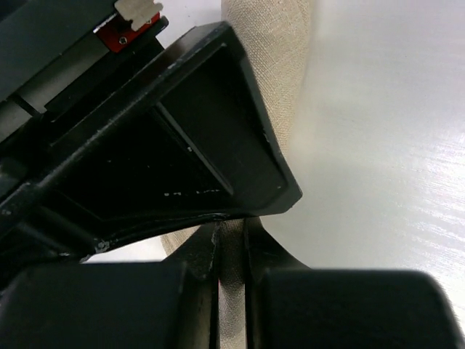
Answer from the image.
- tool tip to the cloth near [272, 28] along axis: 56 mm
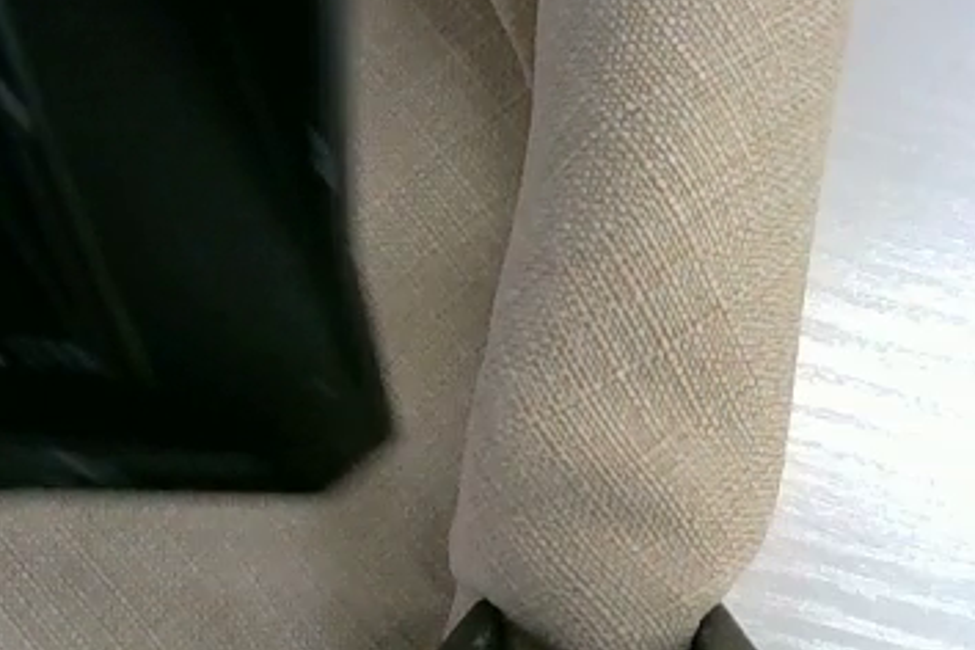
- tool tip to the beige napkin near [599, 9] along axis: 46 mm
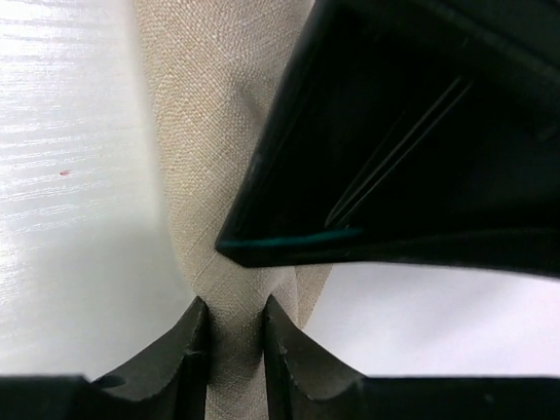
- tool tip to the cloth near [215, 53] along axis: 42 mm
